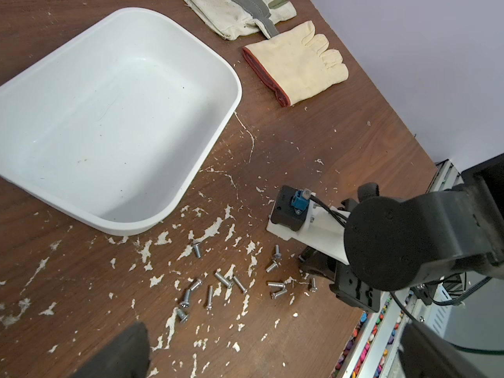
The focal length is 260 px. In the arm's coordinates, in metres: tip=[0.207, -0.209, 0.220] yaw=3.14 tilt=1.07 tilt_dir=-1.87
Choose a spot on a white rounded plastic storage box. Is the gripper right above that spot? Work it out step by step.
White rounded plastic storage box: at (103, 125)
Spot straight below the gripper: (172, 343)
Gap right in the picture ≈ -0.113 m
Gap up in the picture ≈ 0.203 m
Picture right, in the arm's axes = (cos(yaw), sin(yaw)) = (cos(3.14), sin(3.14)) = (-1.000, 0.002)
Picture up, in the arm's axes = (-sin(yaw), cos(yaw)) = (-0.002, -1.000)
Move = gap right × picture right + gap up × picture up = -0.113 × (-1.000, 0.002) + 0.203 × (-0.002, -1.000) = (0.113, -0.203) m
New position = tip + move = (0.207, -0.209) + (0.113, -0.203) = (0.320, -0.412) m
Length of the move = √(0.113² + (-0.203)²) = 0.232 m
Lined up (within 0.02 m)? 0.232 ≥ 0.02, so no
